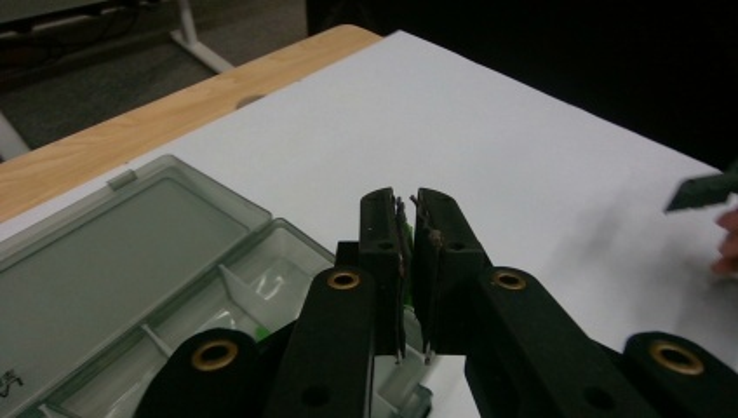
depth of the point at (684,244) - 32.2 cm
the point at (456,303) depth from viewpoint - 8.1 cm
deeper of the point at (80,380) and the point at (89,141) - the point at (89,141)
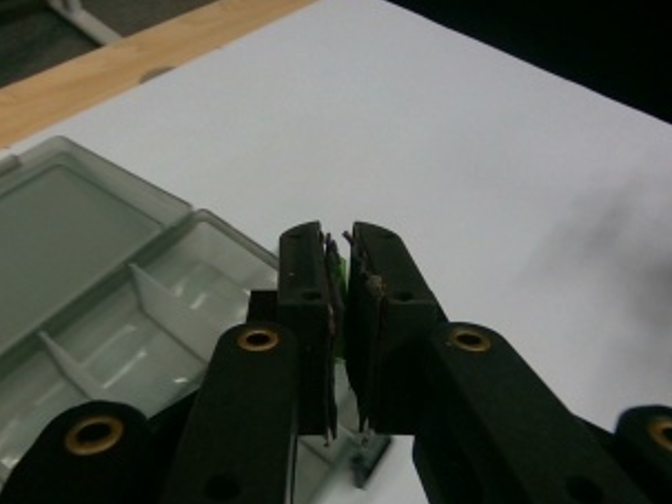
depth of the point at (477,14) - 64.7 cm
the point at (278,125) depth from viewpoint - 36.3 cm
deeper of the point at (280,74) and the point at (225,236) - the point at (280,74)
